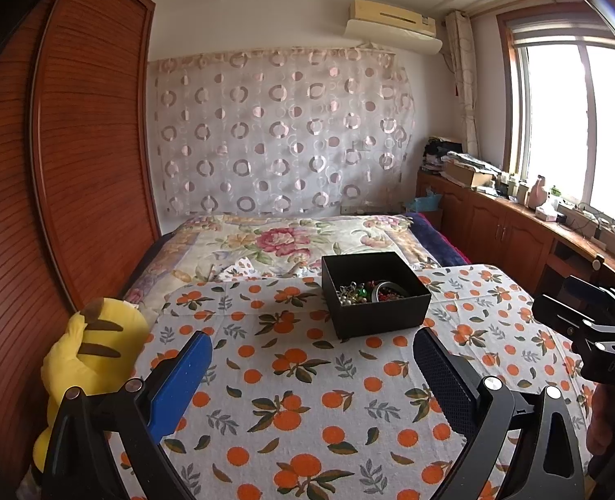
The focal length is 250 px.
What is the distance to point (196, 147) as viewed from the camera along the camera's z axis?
186.3cm

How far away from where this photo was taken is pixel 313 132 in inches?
76.52

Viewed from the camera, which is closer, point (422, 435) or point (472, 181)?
point (422, 435)

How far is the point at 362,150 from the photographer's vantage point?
6.682 feet

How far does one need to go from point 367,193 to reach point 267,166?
91.4cm

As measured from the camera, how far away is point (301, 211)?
2.226m

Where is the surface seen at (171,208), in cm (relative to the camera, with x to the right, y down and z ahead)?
(-123.7, -38.8, 203.6)

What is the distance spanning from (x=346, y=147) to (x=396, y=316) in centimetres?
198.2

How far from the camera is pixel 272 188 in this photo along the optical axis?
2.109 m

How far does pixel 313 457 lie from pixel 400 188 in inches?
91.26

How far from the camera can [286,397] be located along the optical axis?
0.764 ft

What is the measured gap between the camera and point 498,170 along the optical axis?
1458 mm

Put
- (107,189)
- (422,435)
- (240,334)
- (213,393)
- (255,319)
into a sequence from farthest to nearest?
(107,189) > (255,319) > (240,334) > (213,393) > (422,435)

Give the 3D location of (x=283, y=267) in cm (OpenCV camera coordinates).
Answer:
(-9.7, 7.0, 102.0)

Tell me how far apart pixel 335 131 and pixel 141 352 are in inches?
81.95

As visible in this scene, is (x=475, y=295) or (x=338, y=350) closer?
(x=338, y=350)

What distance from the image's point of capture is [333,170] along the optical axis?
6.900ft

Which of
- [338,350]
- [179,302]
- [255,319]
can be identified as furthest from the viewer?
[179,302]

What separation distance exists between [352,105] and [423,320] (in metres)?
2.037

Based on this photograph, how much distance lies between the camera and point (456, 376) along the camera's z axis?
0.067 metres

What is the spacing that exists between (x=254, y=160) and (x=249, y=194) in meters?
0.299

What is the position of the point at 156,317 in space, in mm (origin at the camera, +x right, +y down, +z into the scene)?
(-439, 190, 618)

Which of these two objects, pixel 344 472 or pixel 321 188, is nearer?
pixel 344 472
